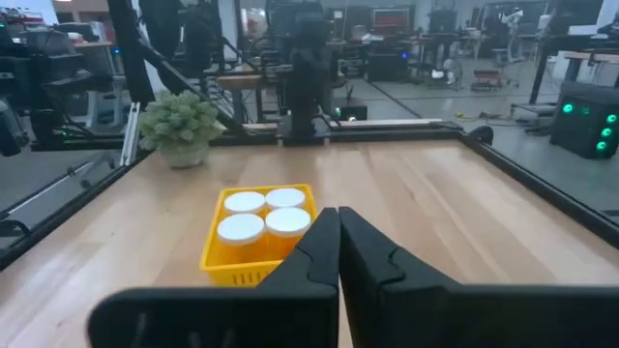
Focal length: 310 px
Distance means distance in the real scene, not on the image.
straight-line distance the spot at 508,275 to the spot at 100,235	488 mm
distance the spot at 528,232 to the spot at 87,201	637 mm
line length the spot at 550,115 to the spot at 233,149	4216 mm
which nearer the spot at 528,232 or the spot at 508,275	The spot at 508,275
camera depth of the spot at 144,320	34 mm
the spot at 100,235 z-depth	409 mm
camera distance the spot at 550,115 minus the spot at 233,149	2914 mm
